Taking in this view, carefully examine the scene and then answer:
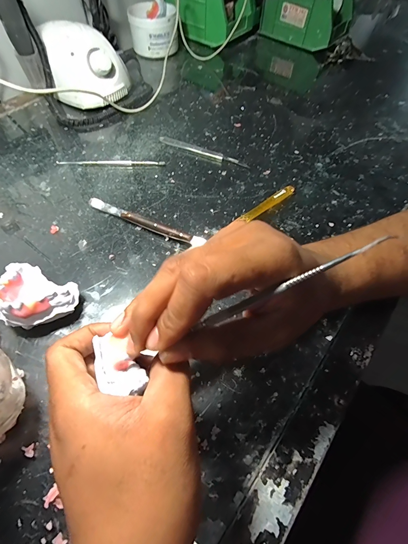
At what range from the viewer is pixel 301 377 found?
0.750 ft

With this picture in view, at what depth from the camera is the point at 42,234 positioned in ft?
0.993

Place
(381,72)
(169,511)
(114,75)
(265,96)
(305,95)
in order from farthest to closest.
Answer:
(265,96) > (381,72) > (305,95) > (114,75) > (169,511)

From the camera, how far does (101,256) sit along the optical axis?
0.942 feet

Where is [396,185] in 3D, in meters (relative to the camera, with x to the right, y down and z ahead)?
(0.252, -0.113, 0.353)

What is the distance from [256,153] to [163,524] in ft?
1.318

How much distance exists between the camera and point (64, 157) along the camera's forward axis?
0.373 metres

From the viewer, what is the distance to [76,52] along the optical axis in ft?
1.276

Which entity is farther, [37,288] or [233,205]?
[233,205]

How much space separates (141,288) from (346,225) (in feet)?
0.803

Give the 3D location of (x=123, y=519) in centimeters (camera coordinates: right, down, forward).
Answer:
(-3.3, 10.0, 10.9)

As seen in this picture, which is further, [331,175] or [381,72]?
[381,72]

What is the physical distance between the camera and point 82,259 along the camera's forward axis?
286 millimetres

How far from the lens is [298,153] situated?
1.279ft

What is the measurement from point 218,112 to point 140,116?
0.125 meters

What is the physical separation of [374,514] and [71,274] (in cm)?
39.3

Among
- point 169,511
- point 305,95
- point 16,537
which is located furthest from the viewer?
point 305,95

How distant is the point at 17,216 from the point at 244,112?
1.214 ft

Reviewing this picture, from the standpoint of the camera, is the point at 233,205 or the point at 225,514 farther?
the point at 233,205

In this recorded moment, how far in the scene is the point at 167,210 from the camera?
12.80 inches

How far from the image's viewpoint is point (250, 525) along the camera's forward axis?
0.589 feet

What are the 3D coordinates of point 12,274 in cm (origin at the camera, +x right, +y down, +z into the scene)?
(-17.1, 0.3, 24.2)

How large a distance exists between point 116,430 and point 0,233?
284 millimetres
